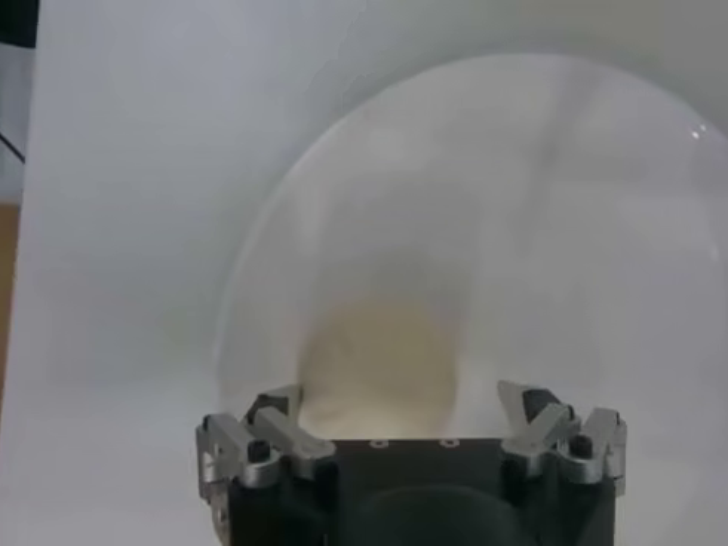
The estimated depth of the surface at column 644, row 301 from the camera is 26.0 cm.
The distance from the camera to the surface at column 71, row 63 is 22.8 cm.
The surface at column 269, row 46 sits 23.7 cm from the camera.
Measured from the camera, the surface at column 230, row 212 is 23.7 cm away.
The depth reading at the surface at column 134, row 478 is 23.5 cm.
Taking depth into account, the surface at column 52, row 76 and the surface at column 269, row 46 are 9.9 cm apart.
